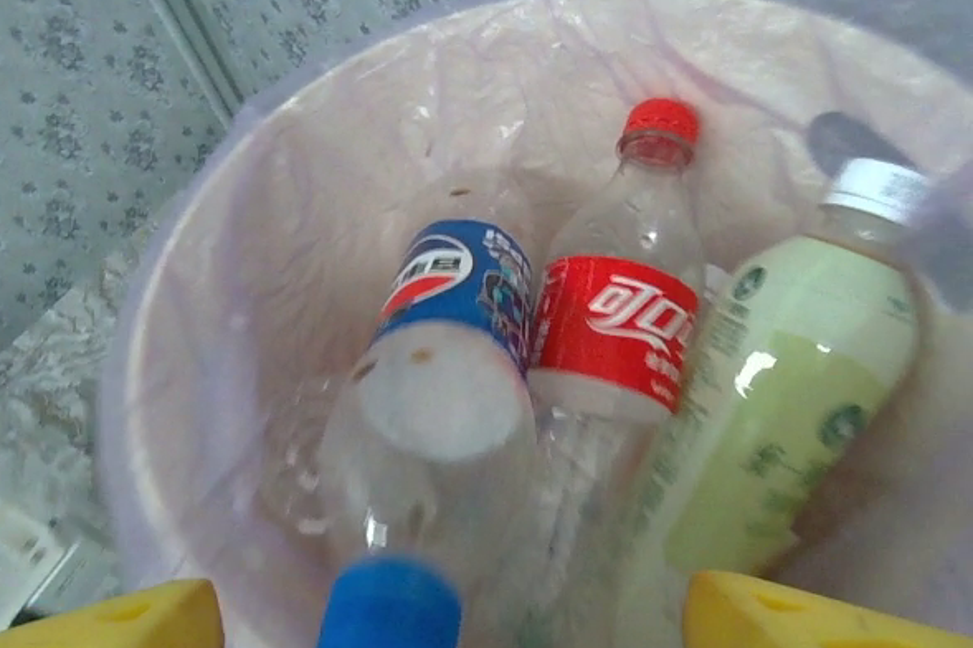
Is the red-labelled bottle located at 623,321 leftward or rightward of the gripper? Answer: Right
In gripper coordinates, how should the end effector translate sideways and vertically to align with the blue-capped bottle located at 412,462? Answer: Left 1.0 cm, down 2.4 cm
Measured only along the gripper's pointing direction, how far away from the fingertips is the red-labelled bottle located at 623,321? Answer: 13.8 cm
